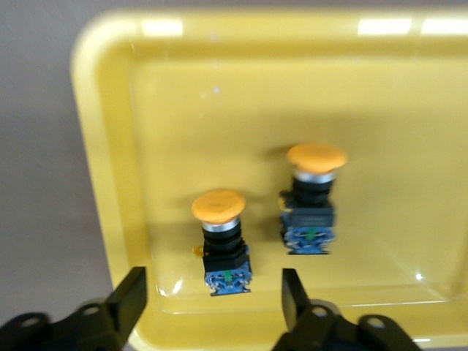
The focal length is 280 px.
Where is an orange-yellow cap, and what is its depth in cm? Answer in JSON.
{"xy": [218, 206], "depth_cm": 19.8}
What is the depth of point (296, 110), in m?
0.20
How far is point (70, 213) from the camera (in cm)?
22.0
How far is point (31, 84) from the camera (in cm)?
18.7
